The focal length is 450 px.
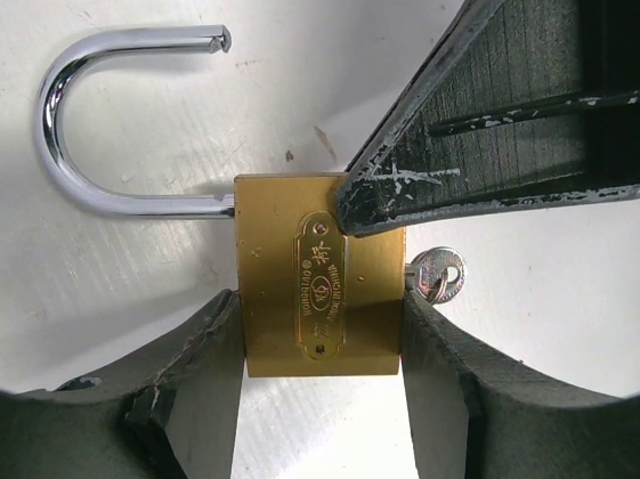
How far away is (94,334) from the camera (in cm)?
14.5

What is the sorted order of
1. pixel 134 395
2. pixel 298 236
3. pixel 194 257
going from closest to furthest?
pixel 134 395, pixel 298 236, pixel 194 257

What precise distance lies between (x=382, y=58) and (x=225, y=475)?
0.163 m

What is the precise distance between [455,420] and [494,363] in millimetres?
21

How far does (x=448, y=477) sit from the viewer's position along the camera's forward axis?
0.072 meters

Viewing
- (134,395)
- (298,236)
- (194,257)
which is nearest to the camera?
(134,395)

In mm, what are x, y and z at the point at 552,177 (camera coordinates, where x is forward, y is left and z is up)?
(117, -62, 16)

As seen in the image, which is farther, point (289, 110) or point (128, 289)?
point (289, 110)

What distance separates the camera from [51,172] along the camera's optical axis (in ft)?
0.456

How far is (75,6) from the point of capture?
14.1 centimetres

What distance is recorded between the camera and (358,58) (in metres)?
0.183

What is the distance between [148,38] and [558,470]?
0.528 feet

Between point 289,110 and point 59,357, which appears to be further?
point 289,110

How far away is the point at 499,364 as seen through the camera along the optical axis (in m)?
0.086

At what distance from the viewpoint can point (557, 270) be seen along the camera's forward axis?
23.5 cm

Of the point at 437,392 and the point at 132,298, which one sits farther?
the point at 132,298

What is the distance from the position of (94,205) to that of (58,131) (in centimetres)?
2.5

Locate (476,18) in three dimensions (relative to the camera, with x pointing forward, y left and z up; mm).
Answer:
(106, -37, 52)

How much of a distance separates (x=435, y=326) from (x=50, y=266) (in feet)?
0.385

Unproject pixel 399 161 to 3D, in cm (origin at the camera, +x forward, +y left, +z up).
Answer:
(12.0, -2.1, 2.1)

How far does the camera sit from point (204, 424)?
83mm

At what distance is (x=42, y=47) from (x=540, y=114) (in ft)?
0.476

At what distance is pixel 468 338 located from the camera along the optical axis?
10.3cm
